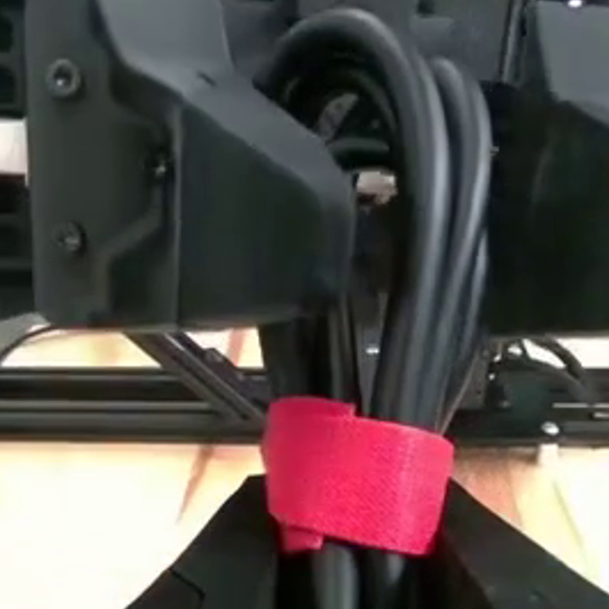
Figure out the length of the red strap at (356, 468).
0.8 in.

